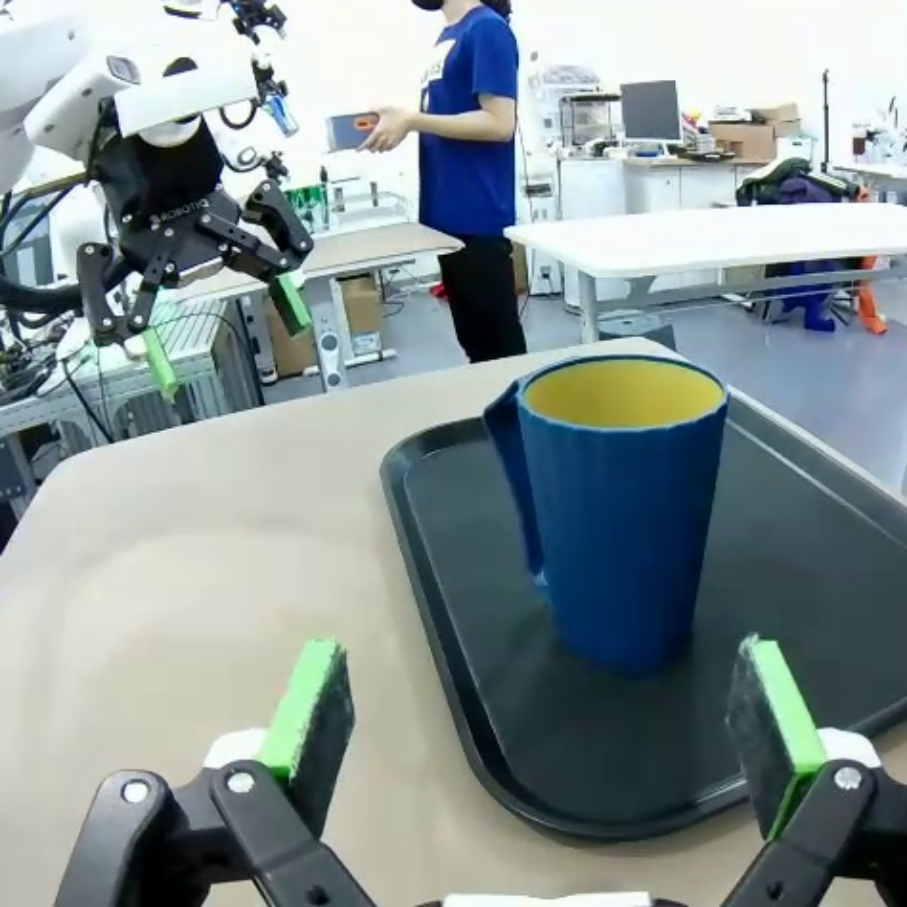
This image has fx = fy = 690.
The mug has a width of 71 mm.
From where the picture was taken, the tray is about 295 mm away.
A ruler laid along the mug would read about 133 mm.
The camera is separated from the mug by 250 mm.
